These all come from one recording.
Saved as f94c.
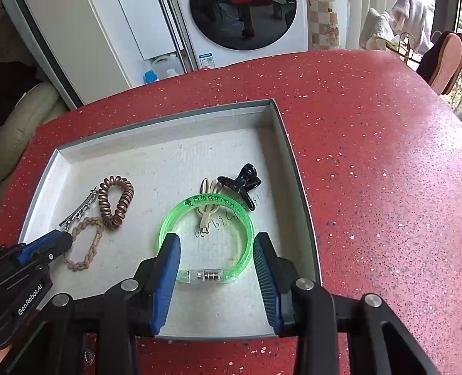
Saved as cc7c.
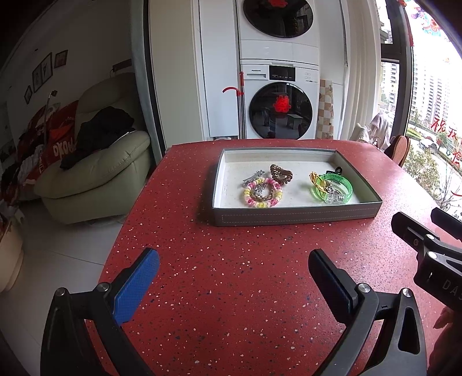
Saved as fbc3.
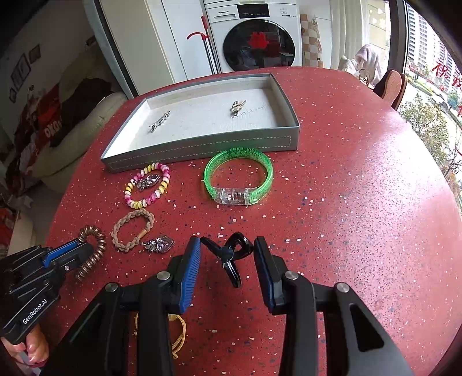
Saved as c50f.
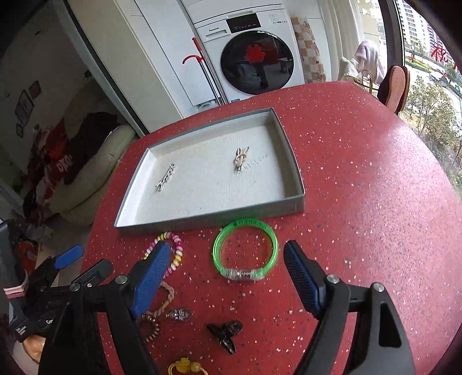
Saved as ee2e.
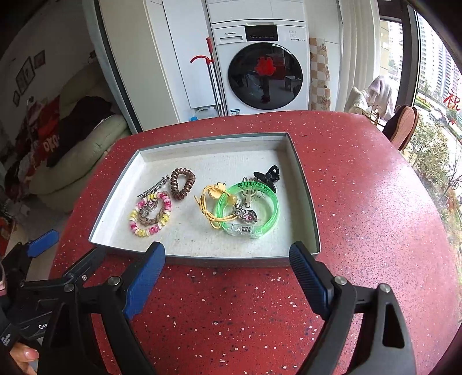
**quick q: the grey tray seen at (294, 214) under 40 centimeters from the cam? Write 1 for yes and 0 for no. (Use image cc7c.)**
1

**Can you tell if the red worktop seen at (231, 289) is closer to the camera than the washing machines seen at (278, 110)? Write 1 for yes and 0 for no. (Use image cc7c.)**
1

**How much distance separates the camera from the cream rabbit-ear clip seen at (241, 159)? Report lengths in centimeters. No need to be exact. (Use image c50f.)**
28 centimeters

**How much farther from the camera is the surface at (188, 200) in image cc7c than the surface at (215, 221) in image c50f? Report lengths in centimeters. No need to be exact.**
10 centimeters

